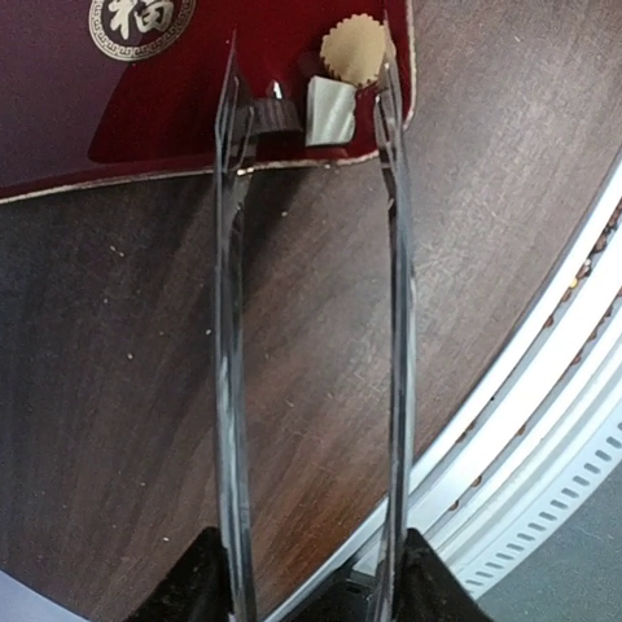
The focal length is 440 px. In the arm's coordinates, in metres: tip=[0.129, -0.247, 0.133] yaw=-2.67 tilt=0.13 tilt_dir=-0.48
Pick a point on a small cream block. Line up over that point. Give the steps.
Small cream block: at (329, 123)
Where the gripper would land: (329, 351)
Gap right in the image ≈ 0.000 m
Gap up in the image ≈ 0.103 m
Image right, in the arm's axes = (cos(yaw), sin(yaw)) = (cos(-2.67), sin(-2.67)) = (-0.891, -0.454)
Image up, in the arm's axes = (-sin(yaw), cos(yaw)) = (0.454, -0.891)
Move = gap right × image right + gap up × image up = 0.000 × (-0.891, -0.454) + 0.103 × (0.454, -0.891) = (0.047, -0.092) m
Goal = tip + move = (0.129, -0.247) + (0.047, -0.092) = (0.176, -0.339) m
Length of the move = √(0.047² + (-0.092)²) = 0.103 m
Lined up to begin with (within 0.02 m)? 0.103 ≥ 0.02, so no
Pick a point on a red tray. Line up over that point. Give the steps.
Red tray: at (56, 104)
Where the gripper would land: (329, 351)
Gap right in the image ≈ -0.135 m
Gap up in the image ≈ 0.129 m
Image right, in the arm's axes = (cos(yaw), sin(yaw)) = (cos(-2.67), sin(-2.67)) = (-0.891, -0.454)
Image up, in the arm's axes = (-sin(yaw), cos(yaw)) = (0.454, -0.891)
Move = gap right × image right + gap up × image up = -0.135 × (-0.891, -0.454) + 0.129 × (0.454, -0.891) = (0.179, -0.054) m
Goal = tip + move = (0.129, -0.247) + (0.179, -0.054) = (0.308, -0.301) m
Length of the move = √(0.179² + (-0.054)²) = 0.187 m
Lined up to begin with (within 0.02 m)? 0.187 ≥ 0.02, so no
